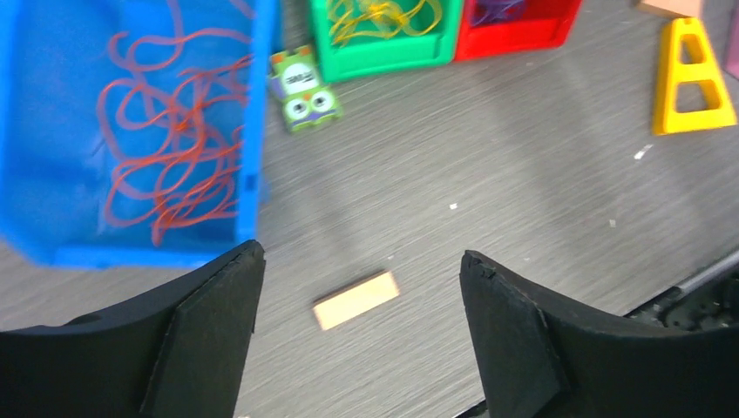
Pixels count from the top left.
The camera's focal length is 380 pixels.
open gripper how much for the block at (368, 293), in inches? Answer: 1.1in
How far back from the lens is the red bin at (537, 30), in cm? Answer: 35.3cm
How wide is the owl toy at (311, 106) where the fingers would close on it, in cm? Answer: 4.1cm
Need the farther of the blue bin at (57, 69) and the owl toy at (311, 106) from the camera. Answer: the owl toy
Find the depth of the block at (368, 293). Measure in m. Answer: 0.342m
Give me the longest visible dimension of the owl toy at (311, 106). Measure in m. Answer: 0.069m
